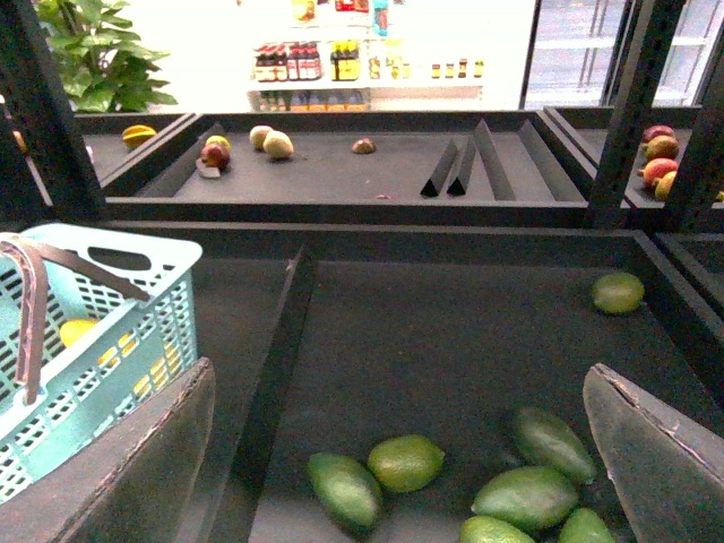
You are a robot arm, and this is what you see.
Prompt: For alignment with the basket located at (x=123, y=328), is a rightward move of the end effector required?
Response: No.

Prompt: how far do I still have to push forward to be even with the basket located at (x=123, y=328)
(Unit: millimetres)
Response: The basket located at (x=123, y=328) is 288 millimetres ahead.

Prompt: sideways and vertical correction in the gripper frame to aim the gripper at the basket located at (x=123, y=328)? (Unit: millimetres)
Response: The gripper should go 250 millimetres to the left and 202 millimetres down.

